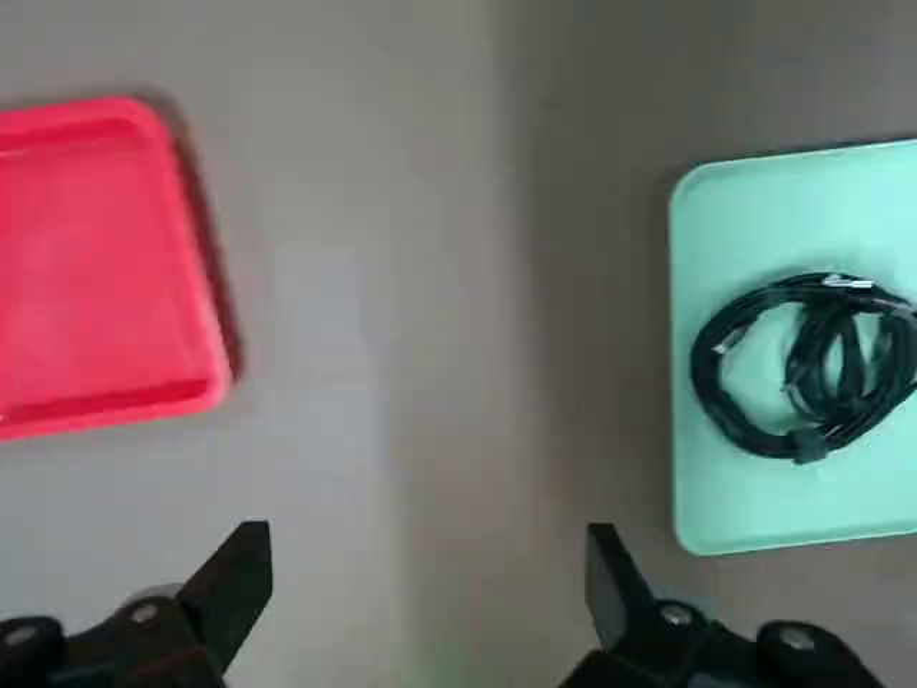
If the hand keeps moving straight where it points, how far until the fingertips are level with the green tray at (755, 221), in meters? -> 0.347 meters
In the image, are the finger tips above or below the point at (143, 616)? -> above
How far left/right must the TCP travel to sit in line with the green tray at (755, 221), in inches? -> right by 10.2 inches
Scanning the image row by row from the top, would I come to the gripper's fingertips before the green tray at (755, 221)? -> no
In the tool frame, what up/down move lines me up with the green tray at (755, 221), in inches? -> up by 4.8 inches
